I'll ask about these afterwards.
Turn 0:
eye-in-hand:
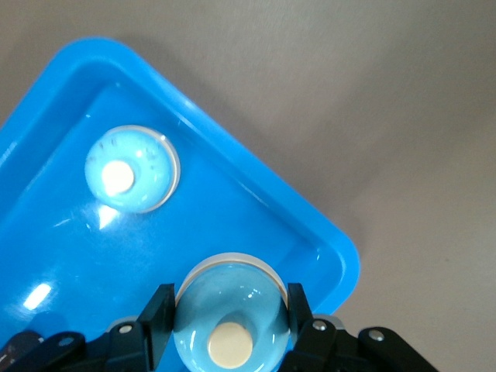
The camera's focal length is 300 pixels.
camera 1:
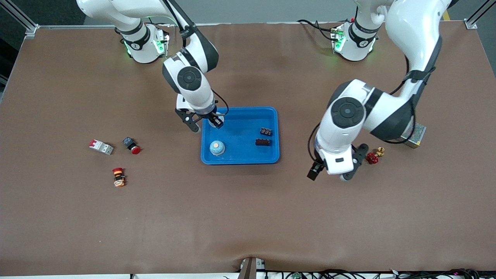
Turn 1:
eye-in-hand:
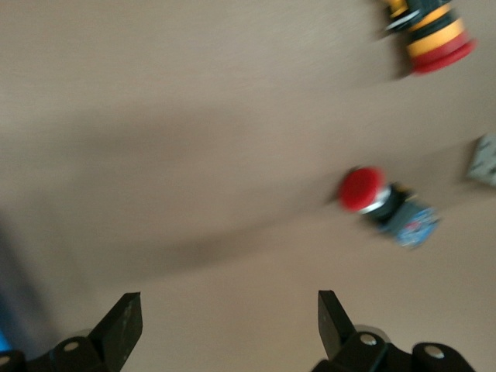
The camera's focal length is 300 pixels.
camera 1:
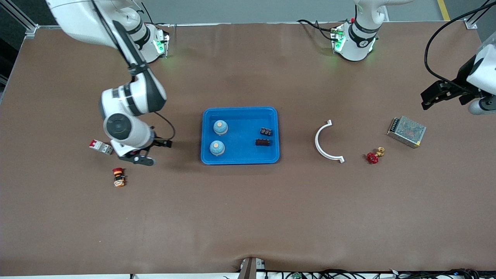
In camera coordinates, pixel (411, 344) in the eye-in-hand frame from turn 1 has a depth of 32.7 centimetres.
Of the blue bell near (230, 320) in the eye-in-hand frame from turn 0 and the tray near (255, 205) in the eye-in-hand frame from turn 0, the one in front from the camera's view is the blue bell.
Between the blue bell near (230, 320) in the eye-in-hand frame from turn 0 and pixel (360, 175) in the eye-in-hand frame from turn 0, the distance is 16.8 centimetres.
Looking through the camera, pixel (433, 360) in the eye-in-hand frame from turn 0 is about 28.4 centimetres away.
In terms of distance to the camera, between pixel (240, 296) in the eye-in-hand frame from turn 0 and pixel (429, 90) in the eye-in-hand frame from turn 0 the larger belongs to pixel (429, 90) in the eye-in-hand frame from turn 0.
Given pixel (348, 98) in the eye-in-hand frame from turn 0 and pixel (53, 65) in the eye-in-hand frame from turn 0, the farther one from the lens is pixel (348, 98) in the eye-in-hand frame from turn 0.
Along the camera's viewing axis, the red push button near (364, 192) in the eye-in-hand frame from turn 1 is 22.7 centimetres out.
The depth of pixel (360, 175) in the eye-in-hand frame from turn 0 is 24.5 centimetres.
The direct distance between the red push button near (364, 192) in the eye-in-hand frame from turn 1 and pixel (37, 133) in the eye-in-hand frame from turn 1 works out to 23.9 centimetres.
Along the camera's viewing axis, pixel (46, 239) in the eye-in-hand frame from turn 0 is 23.5 centimetres out.
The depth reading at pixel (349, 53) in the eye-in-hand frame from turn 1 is 22.1 centimetres.
